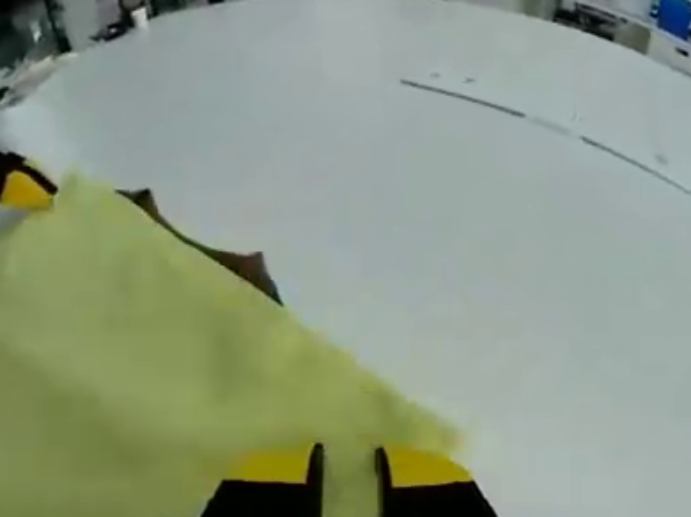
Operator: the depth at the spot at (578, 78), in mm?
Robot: About 354 mm from the camera.
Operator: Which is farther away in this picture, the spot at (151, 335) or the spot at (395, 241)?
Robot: The spot at (395, 241) is further.
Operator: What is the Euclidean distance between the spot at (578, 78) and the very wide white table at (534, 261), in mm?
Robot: 345 mm or so.
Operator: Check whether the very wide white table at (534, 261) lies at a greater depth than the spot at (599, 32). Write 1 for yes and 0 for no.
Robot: 0
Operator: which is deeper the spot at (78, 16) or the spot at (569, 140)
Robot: The spot at (78, 16), by depth.
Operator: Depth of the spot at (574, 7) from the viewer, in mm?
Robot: It's 2996 mm away.
